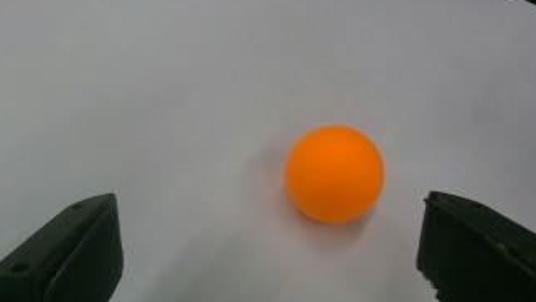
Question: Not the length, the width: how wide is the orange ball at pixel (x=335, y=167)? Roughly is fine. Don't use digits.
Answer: four centimetres

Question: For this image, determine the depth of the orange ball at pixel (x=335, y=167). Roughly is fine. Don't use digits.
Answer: thirteen centimetres

